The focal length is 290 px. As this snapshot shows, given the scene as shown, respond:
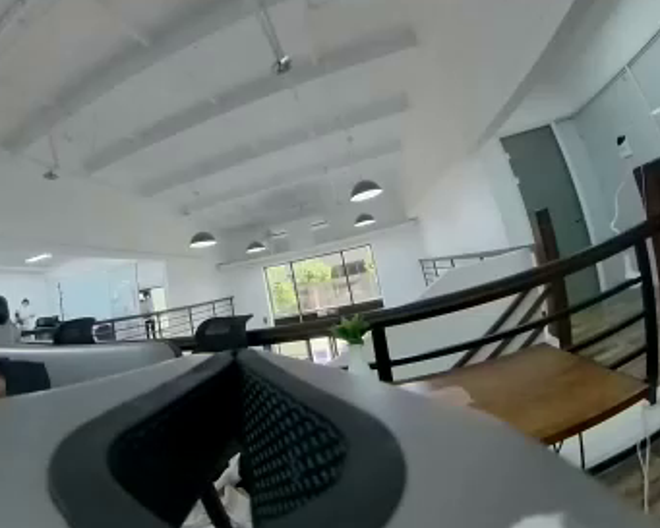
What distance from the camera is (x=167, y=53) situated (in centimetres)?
232.1

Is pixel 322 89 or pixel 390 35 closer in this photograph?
pixel 390 35

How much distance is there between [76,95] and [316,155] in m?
4.914

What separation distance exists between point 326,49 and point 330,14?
2.056ft

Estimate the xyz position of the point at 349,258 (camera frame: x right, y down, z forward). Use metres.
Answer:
(0.502, -0.143, 7.756)

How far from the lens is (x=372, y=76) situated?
4256mm

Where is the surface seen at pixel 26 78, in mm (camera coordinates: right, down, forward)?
(-3399, -2089, 1747)

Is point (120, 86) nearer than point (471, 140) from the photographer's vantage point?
Yes

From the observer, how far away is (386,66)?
4.090 meters

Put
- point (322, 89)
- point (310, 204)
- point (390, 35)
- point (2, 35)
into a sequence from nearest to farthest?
point (2, 35) < point (390, 35) < point (322, 89) < point (310, 204)

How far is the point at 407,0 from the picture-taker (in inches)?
113.06

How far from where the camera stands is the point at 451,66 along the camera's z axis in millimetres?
3233

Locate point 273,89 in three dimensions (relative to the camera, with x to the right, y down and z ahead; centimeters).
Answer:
(-71.1, -252.8, 375.9)

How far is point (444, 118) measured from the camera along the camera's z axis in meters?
4.147

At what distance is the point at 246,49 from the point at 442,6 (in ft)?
7.981

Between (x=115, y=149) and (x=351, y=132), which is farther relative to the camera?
(x=351, y=132)

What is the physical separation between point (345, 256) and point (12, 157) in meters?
7.508

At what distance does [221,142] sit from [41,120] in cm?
314.8

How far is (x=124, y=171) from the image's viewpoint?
181.80 inches

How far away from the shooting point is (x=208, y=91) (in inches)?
137.51

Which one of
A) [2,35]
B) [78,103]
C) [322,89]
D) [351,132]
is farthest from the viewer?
[351,132]

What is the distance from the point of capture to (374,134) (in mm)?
6047

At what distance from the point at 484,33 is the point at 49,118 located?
17.658 feet
